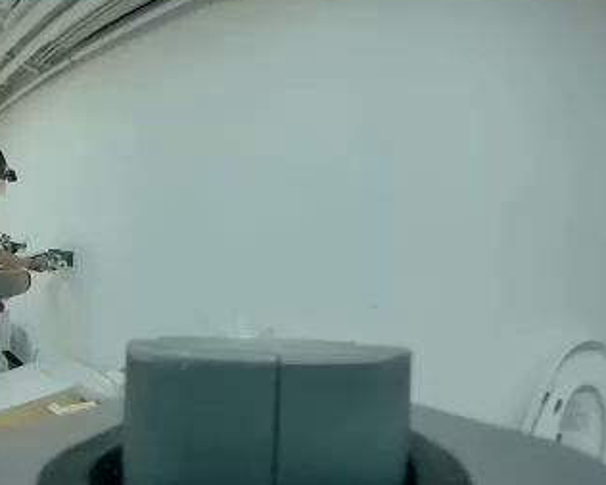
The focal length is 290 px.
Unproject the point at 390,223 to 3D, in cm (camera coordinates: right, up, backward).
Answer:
(27.4, 6.0, -90.6)

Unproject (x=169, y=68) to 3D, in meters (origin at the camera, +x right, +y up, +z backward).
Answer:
(-0.652, 0.899, -1.239)

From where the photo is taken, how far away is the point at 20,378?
0.944m

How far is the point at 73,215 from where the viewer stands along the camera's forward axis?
144.0cm

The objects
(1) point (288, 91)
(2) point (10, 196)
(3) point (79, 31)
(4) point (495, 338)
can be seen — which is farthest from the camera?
(2) point (10, 196)

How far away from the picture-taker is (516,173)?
0.787 m

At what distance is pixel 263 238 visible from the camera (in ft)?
3.419

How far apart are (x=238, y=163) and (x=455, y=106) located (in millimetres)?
790

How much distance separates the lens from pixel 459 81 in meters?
0.842

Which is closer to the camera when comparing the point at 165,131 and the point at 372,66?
the point at 372,66

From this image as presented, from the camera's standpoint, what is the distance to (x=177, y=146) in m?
1.192

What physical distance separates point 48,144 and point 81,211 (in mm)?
843

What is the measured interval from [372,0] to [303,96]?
485mm

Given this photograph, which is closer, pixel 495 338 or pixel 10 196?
pixel 495 338

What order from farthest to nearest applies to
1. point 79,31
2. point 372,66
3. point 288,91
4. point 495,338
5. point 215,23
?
point 79,31 → point 215,23 → point 288,91 → point 372,66 → point 495,338

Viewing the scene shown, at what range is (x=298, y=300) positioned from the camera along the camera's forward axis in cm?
99.3

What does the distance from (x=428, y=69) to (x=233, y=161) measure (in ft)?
2.569

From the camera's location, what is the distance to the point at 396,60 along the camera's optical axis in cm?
90.9

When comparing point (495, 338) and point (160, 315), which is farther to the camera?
point (160, 315)

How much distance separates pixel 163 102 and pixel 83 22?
3.201 feet

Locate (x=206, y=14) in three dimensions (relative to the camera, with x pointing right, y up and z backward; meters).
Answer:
(-0.449, 1.160, -1.181)

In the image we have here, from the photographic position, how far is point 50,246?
151.9 centimetres

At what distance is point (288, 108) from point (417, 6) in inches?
24.58
